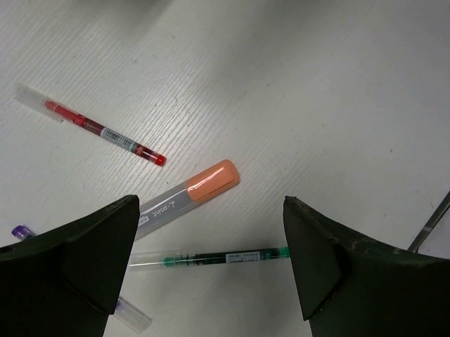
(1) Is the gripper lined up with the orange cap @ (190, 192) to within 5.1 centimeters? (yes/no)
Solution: No
